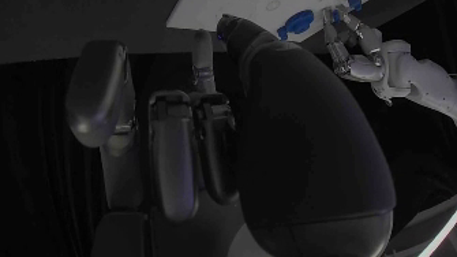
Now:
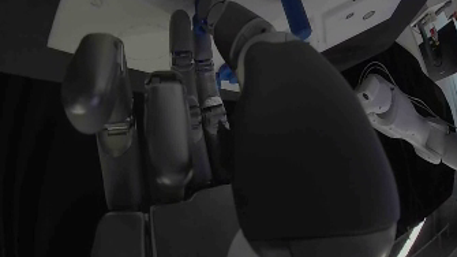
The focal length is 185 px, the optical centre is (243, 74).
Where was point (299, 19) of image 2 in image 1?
out of view
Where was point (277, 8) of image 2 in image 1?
out of view
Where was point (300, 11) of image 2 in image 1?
out of view
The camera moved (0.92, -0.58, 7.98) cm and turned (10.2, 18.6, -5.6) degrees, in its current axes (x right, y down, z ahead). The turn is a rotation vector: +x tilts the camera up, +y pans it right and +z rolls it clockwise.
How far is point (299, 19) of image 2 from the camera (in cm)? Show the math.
Match in image 1: out of view, so can't triangulate
Depth by eye ≈ 13.2 cm
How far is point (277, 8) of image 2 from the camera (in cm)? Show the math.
Match in image 1: out of view, so can't triangulate
Depth by eye ≈ 16.5 cm
